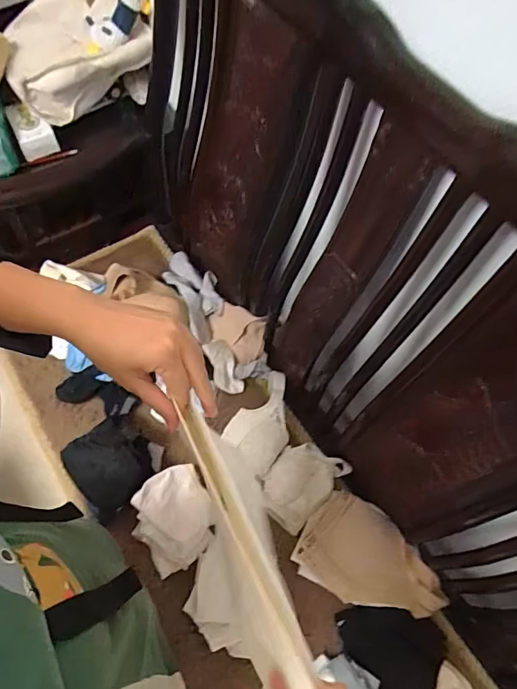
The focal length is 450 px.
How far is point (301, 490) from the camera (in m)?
0.908
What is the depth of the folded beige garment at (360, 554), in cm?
84.1
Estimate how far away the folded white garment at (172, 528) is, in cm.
87.8
